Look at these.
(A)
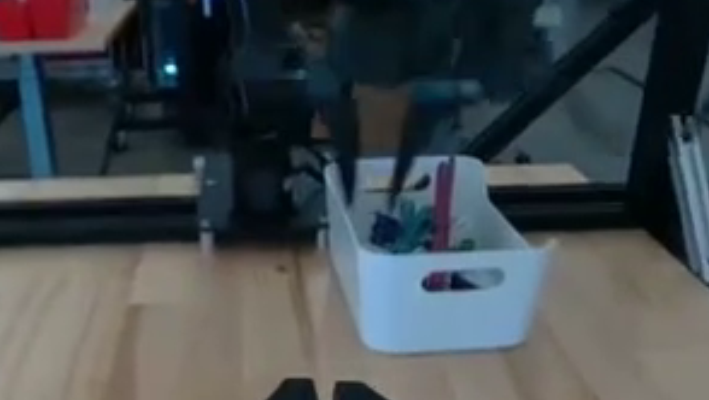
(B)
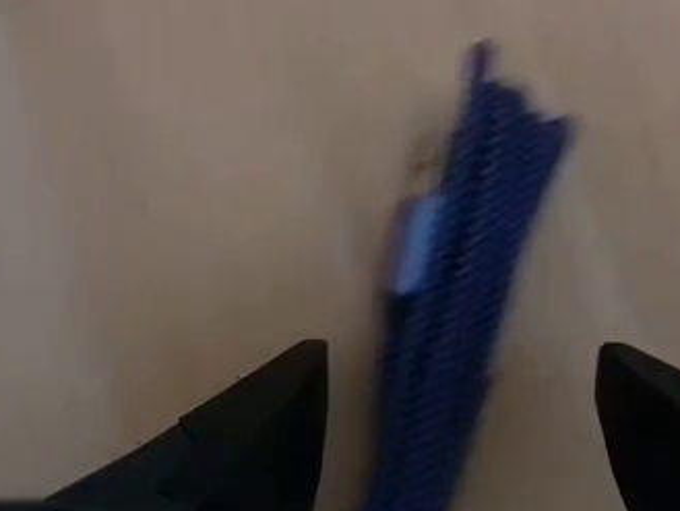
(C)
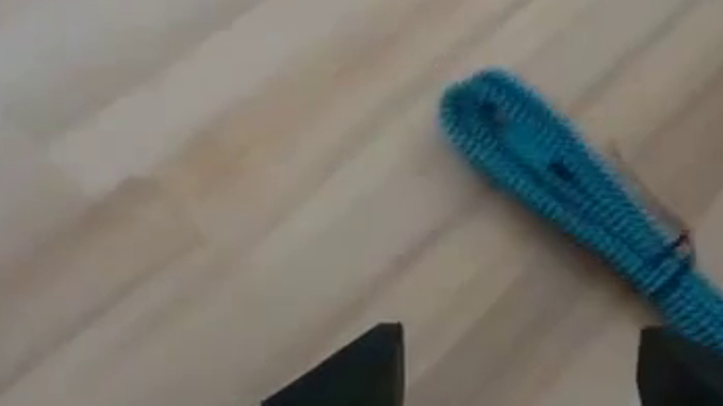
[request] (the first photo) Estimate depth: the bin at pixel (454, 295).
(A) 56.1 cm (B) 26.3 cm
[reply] A
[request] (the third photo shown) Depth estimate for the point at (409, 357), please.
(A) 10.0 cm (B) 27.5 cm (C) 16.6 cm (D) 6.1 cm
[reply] C
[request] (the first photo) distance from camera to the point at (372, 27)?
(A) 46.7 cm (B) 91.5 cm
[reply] A
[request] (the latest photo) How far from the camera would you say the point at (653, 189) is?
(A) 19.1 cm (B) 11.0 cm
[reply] A
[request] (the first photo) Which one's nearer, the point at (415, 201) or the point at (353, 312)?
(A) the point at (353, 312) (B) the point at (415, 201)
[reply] A
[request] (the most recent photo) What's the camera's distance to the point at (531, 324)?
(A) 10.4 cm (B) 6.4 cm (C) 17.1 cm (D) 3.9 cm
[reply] C
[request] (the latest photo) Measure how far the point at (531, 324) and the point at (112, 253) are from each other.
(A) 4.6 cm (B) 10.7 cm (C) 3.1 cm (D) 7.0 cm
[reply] B
